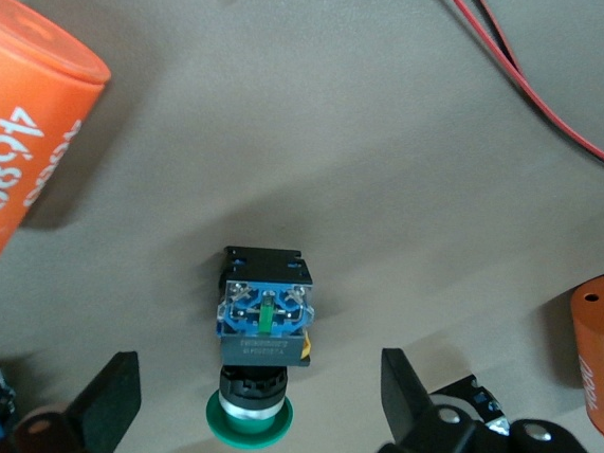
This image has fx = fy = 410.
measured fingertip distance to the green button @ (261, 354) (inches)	0.2
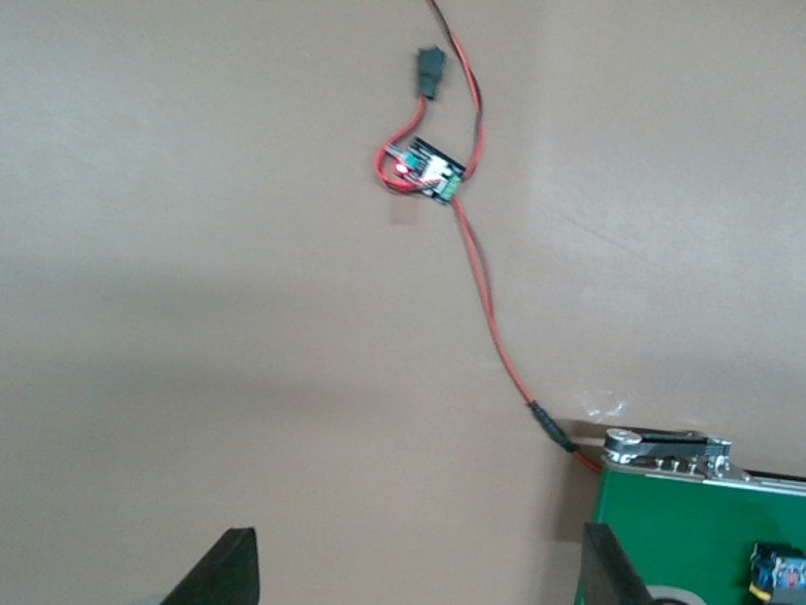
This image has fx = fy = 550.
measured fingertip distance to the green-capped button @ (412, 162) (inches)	13.4
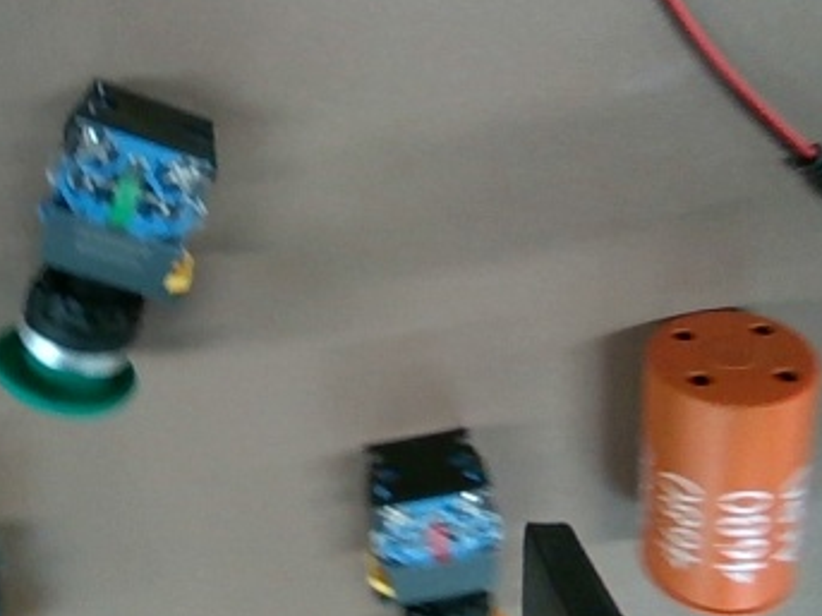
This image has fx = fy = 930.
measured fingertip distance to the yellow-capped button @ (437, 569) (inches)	5.0
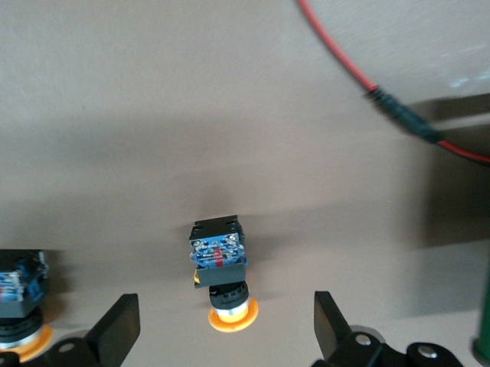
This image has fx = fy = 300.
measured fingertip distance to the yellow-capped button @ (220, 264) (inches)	1.6
